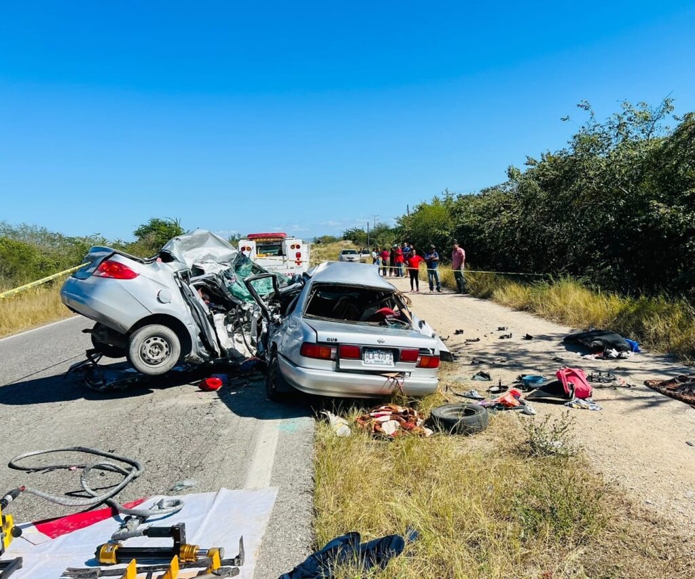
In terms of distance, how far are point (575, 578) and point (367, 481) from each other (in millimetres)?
1514

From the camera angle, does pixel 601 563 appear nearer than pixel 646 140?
Yes

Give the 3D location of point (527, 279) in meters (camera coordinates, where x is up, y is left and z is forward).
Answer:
(0.38, -6.72, 18.80)

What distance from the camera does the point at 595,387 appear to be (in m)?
6.51

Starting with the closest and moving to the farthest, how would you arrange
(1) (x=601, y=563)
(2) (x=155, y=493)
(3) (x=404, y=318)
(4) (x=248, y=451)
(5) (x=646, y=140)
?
(1) (x=601, y=563) → (2) (x=155, y=493) → (4) (x=248, y=451) → (3) (x=404, y=318) → (5) (x=646, y=140)

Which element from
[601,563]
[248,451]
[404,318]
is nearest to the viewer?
[601,563]

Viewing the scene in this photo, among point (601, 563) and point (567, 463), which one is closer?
point (601, 563)

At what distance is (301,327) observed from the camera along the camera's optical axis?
5434mm

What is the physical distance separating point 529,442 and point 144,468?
336 centimetres

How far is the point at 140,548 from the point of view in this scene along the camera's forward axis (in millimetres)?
2799

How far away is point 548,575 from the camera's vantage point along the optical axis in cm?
276

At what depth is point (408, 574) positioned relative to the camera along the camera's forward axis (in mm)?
2646

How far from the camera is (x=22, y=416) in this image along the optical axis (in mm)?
5684

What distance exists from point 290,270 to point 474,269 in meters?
9.28

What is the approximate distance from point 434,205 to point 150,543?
43.1 m

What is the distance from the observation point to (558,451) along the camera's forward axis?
4281mm

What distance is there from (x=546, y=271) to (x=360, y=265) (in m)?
14.0

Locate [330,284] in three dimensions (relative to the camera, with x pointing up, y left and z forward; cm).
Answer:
(7, 21, 609)

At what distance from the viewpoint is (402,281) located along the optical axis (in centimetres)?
2462

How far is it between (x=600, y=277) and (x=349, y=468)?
12995 mm

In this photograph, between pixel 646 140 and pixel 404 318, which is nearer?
pixel 404 318

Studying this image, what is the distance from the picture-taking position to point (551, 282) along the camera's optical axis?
1698 centimetres

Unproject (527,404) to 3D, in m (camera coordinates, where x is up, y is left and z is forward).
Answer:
(-1.35, -2.10, 5.86)
